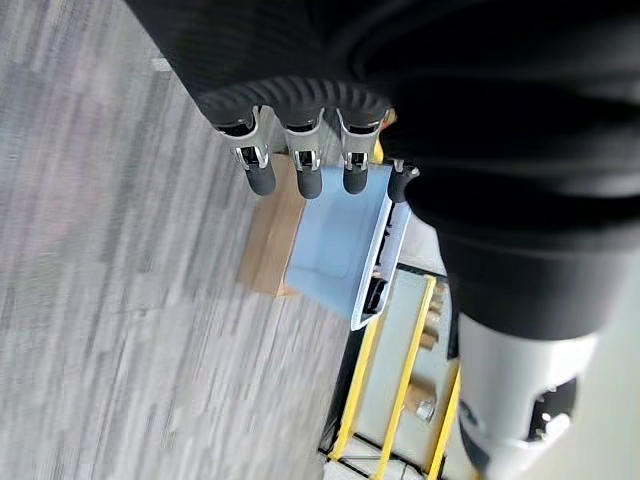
### Which is further off, point 266,319 or point 586,345?
point 266,319

### Find which of point 552,138 and point 415,373 lies farther from the camera.
point 415,373

### Which is the more faraway one, point 349,425 or point 586,227?
point 349,425

### Depth to point 516,359, please.
approx. 64 millimeters

### Next, the distance between point 586,227 and point 586,345.
approx. 27 millimeters

